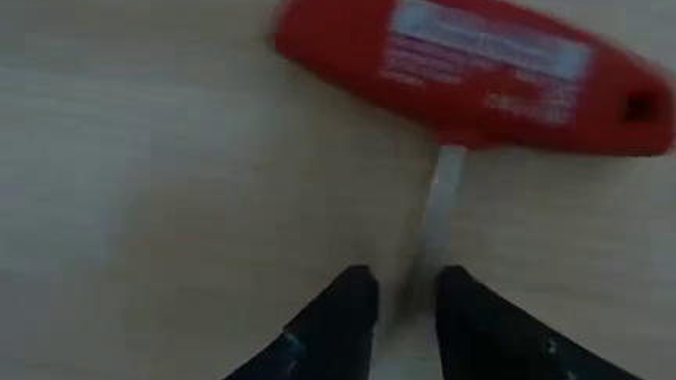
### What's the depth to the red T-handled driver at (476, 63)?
Maybe 86 millimetres.

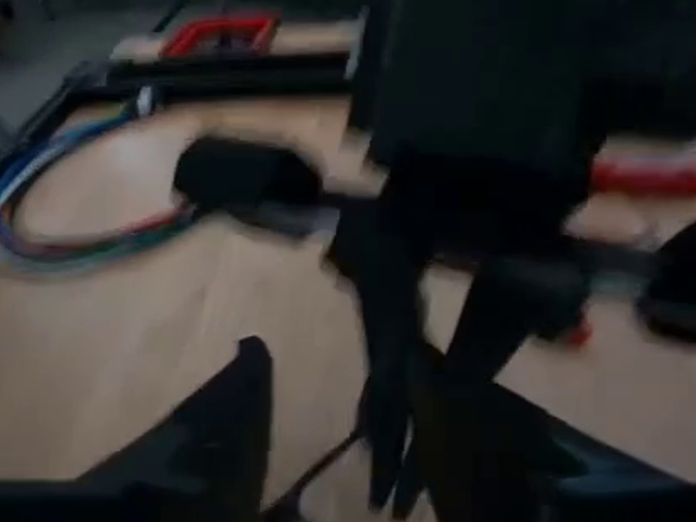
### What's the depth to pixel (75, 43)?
Maybe 2846 millimetres.

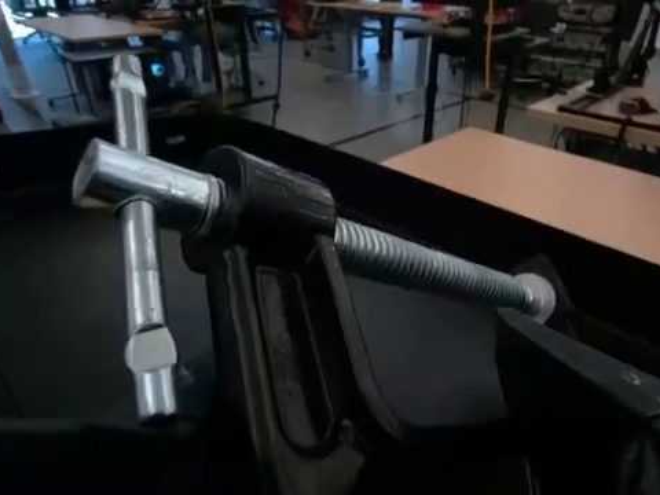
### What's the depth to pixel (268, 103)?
Maybe 4289 millimetres.

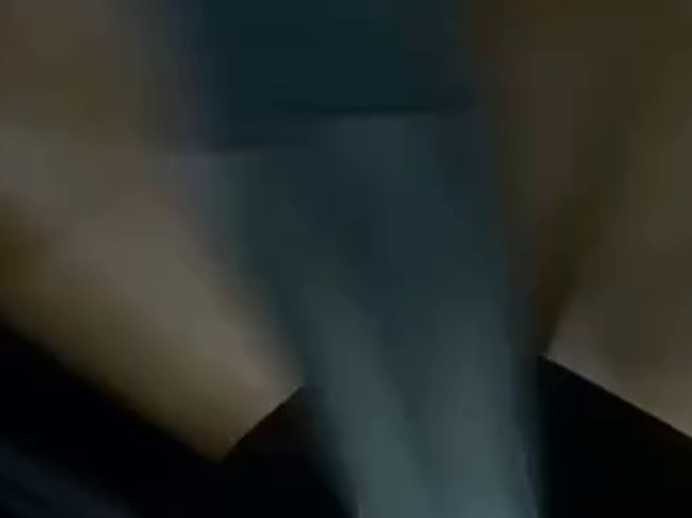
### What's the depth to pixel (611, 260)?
Maybe 98 millimetres.

